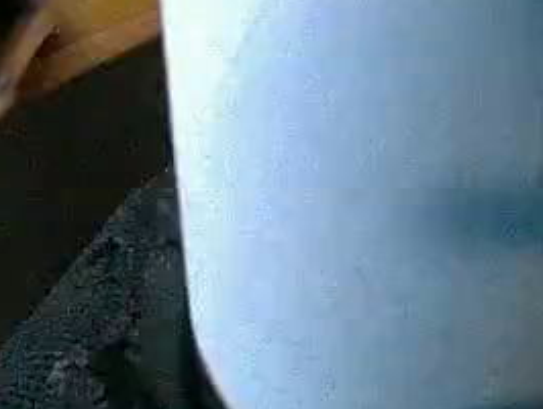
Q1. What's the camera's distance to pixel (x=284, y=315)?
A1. 61mm

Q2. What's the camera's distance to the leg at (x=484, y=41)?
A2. 45mm

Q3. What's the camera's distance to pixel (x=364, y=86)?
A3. 48mm

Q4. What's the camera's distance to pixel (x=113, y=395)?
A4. 68mm

